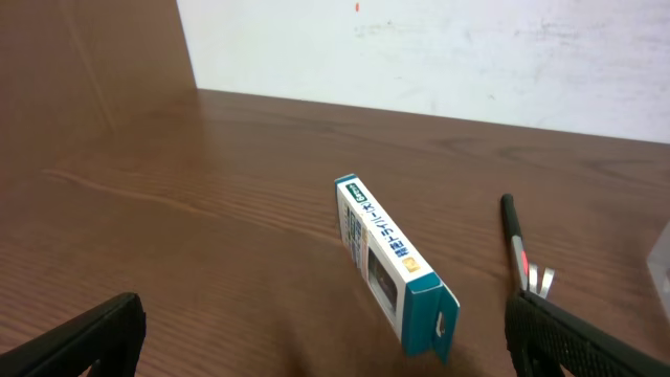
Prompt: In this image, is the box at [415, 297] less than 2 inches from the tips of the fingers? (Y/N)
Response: N

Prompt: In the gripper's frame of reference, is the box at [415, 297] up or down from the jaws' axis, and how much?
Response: down: 3.1 inches

